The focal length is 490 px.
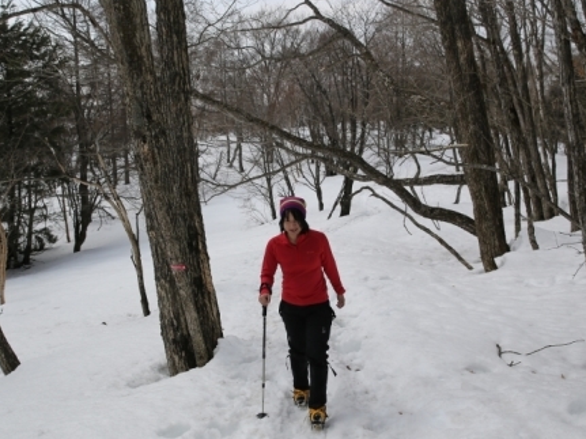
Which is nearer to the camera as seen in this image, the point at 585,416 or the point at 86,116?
the point at 585,416

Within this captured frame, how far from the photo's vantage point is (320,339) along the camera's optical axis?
402 centimetres

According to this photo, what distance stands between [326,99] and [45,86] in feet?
37.3

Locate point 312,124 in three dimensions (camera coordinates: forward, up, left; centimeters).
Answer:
(2199, 421, -84)

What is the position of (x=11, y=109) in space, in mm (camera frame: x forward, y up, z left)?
(20898, 4611, 11818)

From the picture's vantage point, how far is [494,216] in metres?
8.58

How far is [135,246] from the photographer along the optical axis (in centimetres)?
982

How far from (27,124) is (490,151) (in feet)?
64.5

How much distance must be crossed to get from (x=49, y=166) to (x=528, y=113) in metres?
19.6

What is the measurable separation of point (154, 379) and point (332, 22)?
653 cm

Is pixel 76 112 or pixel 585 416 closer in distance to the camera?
pixel 585 416

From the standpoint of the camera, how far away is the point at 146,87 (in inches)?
184

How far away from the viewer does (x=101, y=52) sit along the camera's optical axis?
548 centimetres

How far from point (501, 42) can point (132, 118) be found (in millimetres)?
9335

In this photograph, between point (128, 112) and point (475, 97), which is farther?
point (475, 97)

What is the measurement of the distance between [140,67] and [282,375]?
3266 millimetres

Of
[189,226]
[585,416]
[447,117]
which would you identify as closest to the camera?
[585,416]

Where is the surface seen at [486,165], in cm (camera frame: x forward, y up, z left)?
(780, 86, -306)

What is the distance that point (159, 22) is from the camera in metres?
4.92

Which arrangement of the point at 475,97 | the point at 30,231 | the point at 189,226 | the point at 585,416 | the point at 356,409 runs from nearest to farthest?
the point at 585,416, the point at 356,409, the point at 189,226, the point at 475,97, the point at 30,231

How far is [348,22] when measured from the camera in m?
20.1

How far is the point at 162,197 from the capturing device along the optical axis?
15.8ft

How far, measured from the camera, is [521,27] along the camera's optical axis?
41.0 feet
